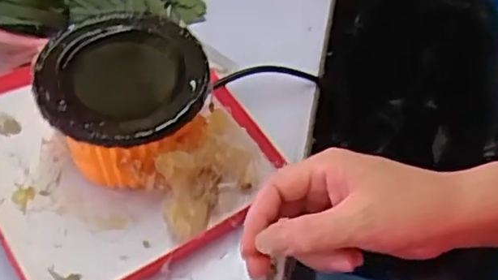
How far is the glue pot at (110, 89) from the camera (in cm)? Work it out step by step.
Edges: (31, 89), (211, 89)
True size: about 12.8 cm
Apparent size = 211 - 31 = 180 px
Focal length: about 640 px
Distance = focal length * true size / apparent size = 640 * 12.8 / 180 = 45.5 cm
